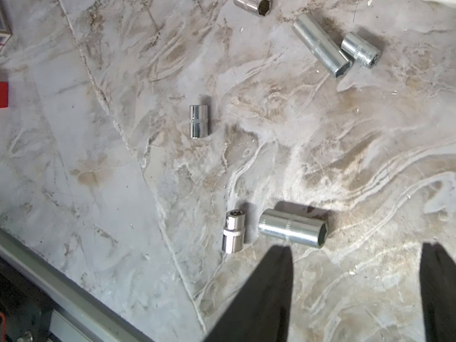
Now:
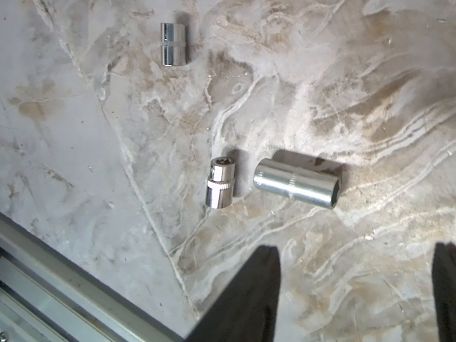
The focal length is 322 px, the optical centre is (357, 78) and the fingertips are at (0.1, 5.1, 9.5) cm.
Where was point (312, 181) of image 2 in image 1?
[304, 225]
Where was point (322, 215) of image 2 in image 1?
[314, 255]
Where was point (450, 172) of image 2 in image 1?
[410, 212]
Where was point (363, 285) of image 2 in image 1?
[349, 316]
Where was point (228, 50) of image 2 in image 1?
[239, 123]
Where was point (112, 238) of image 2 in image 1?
[146, 287]
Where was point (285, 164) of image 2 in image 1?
[283, 212]
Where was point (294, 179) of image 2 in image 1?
[289, 224]
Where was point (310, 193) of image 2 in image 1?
[302, 235]
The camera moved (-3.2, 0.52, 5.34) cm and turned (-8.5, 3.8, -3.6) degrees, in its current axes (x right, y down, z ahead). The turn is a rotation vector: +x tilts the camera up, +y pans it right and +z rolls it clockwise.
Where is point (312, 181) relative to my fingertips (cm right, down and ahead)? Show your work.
Same point in image 1: (304, 225)
Lens distortion: small
Corrected for the turn = (304, 225) rotated by (8.5, -3.8, 3.6) degrees = (278, 168)
Shift in x = 278 - 312 = -34 px
Pixels from centre = 278 - 357 = -79 px
Depth = (focal length · move right - pixels from centre · move ahead) / shift = (322 · (-3.2) - (-79) · 5.34) / (-34) = (-1030.4 - (-421.86)) / (-34) = -608.54 / (-34) = 17.9 cm
Right of the camera ≈ -2.5 cm
Down from the camera ≈ 5.4 cm
Offset = (right, down, depth) - fingertips = (-2.5, 5.4, 17.9) - (0.1, 5.1, 9.5) = (-2.6, 0.3, 8.4) cm
Between the fingers? no
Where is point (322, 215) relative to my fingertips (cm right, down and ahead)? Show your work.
Same point in image 1: (314, 255)
Lens distortion: small
Corrected for the turn = (314, 255) rotated by (8.5, -3.8, 3.6) degrees = (287, 195)
Shift in x = 287 - 322 = -35 px
Pixels from centre = 287 - 357 = -70 px
Depth = (focal length · move right - pixels from centre · move ahead) / shift = (322 · (-3.2) - (-70) · 5.34) / (-35) = (-1030.4 - (-373.8)) / (-35) = -656.6 / (-35) = 18.8 cm
Right of the camera ≈ -2.0 cm
Down from the camera ≈ 7.5 cm
Offset = (right, down, depth) - fingertips = (-2.0, 7.5, 18.8) - (0.1, 5.1, 9.5) = (-2.1, 2.4, 9.3) cm
Between the fingers? no
